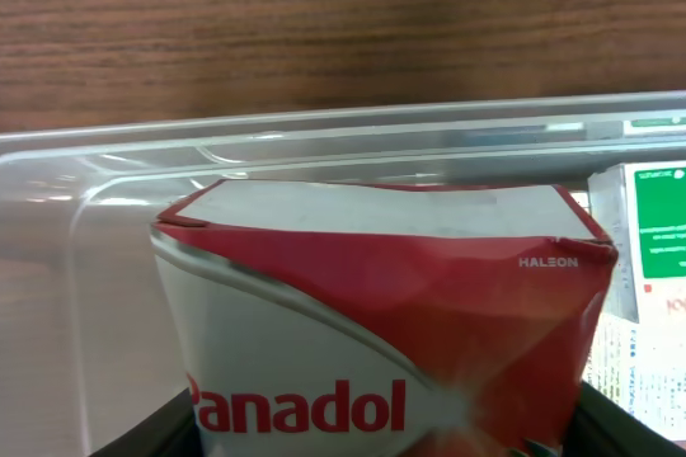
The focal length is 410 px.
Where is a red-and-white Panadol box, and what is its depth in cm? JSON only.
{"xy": [388, 306], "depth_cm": 5.8}
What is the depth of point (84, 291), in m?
0.182
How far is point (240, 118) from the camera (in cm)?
17.8
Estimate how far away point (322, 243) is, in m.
0.058
